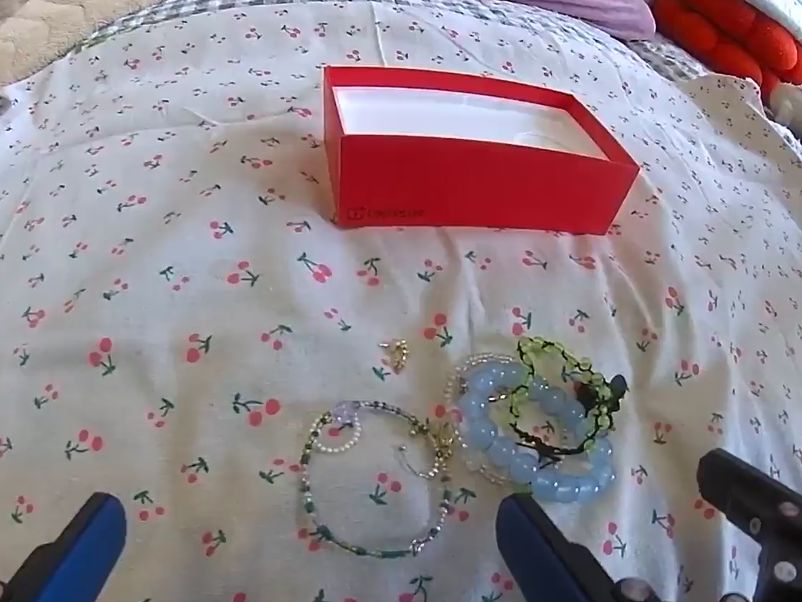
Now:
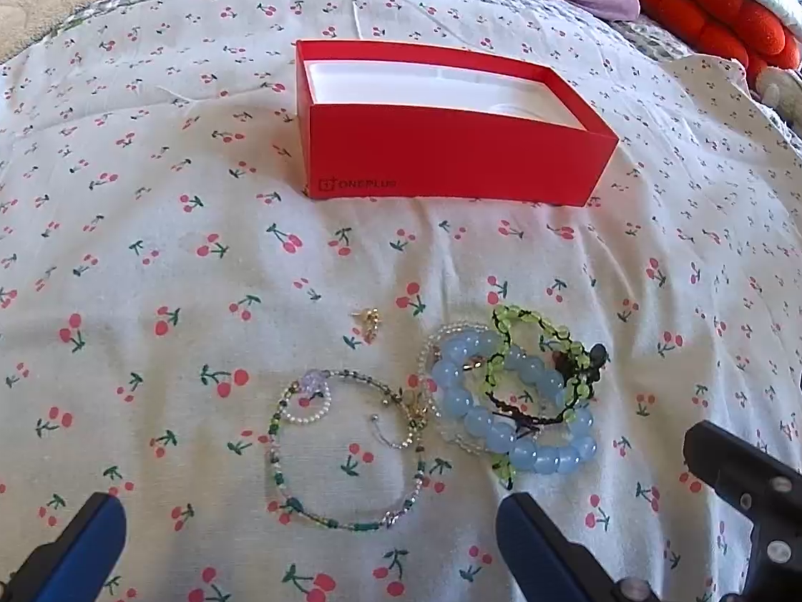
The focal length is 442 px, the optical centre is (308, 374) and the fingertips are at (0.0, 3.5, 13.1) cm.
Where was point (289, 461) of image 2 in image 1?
[319, 489]
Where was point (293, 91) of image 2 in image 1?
[320, 116]
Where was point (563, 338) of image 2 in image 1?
[585, 370]
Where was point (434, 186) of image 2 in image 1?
[460, 216]
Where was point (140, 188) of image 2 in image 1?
[169, 212]
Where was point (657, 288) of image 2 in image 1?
[675, 317]
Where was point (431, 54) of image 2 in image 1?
[455, 81]
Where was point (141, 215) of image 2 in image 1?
[170, 239]
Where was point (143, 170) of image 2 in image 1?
[171, 193]
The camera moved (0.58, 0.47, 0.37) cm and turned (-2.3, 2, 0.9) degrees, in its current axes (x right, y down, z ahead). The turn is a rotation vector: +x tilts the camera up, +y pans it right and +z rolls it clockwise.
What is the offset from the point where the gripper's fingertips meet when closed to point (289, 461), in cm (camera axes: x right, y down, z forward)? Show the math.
Same point in image 1: (319, 489)
Lens distortion: small
Corrected for the turn = (319, 489) rotated by (2.3, -2, -0.9) degrees = (305, 470)
Disparity in x = 305 - 289 = 16 px
Pixels from centre = 305 - 308 = -3 px
Depth = (focal length * move right - pixels from centre * move ahead) / disparity = (442 * 0.58 - (-3) * 0.37) / 16 = (256.36 - (-1.11)) / 16 = 257.47 / 16 = 16.1 cm
Right of the camera = (x - centre x) * depth / focal length = (289 - 308) * 16.1 / 442 = -0.7 cm
Down from the camera = (y - centre y) * depth / focal length = (461 - 374) * 16.1 / 442 = 3.2 cm
Offset = (right, down, depth) - fingertips = (-0.7, 3.2, 16.1) - (0.0, 3.5, 13.1) = (-0.7, -0.3, 3.0) cm
If I closed now, would that point be between the fingertips? no
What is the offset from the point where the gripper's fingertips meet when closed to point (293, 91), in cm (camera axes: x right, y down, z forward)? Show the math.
Same point in image 1: (320, 116)
Lens distortion: too large to triangulate
Depth: about 25.8 cm
Right of the camera: about -1.0 cm
Down from the camera: about -19.4 cm
Offset = (right, down, depth) - fingertips = (-1.0, -19.4, 25.8) - (0.0, 3.5, 13.1) = (-1.0, -22.9, 12.7) cm
If I closed now, would that point be between the fingertips? no
